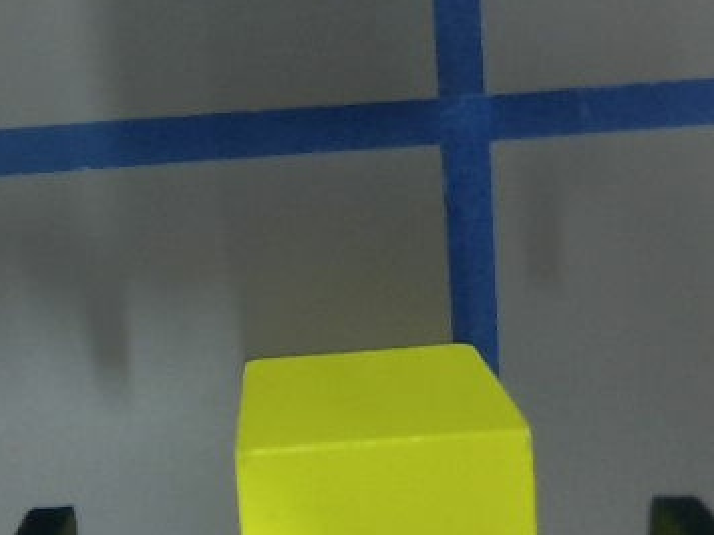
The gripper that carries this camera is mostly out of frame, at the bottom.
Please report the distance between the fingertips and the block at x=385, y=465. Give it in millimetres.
13 millimetres.

